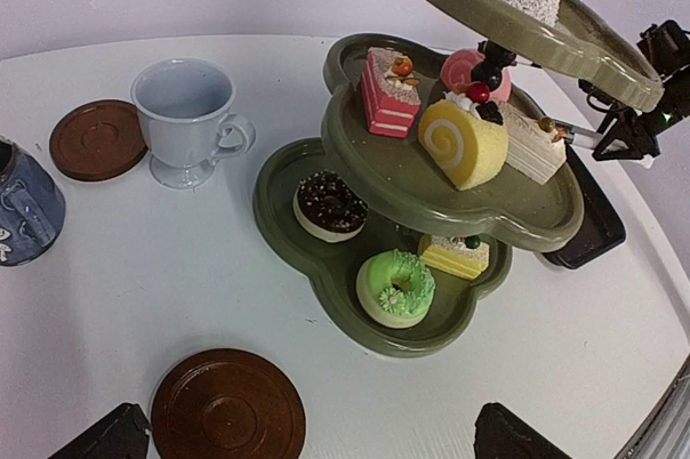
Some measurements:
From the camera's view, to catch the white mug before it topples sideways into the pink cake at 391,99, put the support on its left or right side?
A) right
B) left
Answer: A
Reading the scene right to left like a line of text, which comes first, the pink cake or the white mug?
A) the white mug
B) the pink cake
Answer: B
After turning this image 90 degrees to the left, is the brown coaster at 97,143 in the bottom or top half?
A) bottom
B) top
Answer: A
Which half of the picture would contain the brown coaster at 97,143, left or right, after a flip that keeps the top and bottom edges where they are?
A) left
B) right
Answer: B
